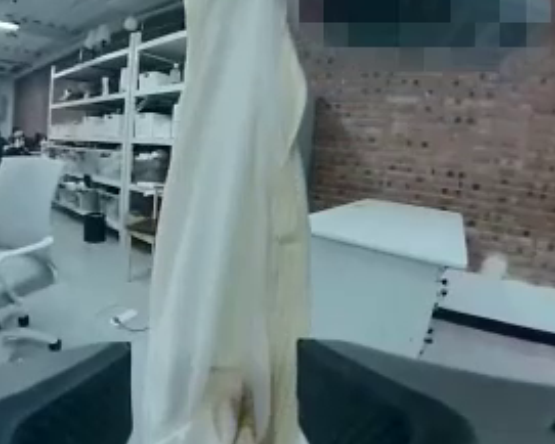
<question>What is the depth value of point (44, 273)?</question>
<answer>about 1.06 m</answer>
<question>Which of point (330, 109) and point (482, 203) is at the front, depth-wise?</question>
<answer>point (482, 203)</answer>
<question>Could you estimate how far point (156, 17) is from the camera?</question>
<answer>about 2.96 m</answer>
<question>Is point (119, 123) nearer to the camera than point (447, 328), or the other way round?</question>
<answer>point (447, 328)</answer>
